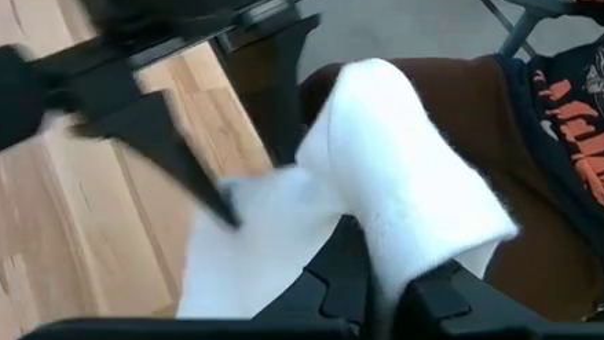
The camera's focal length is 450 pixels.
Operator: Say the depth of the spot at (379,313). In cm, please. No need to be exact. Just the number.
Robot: 8
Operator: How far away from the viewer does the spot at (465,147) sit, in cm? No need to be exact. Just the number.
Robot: 74
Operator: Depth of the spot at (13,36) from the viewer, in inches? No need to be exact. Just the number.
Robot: 18
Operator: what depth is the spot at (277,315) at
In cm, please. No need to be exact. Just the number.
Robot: 6
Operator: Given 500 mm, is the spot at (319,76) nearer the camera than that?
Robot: No
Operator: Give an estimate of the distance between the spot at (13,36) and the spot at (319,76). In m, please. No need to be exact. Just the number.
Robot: 0.52
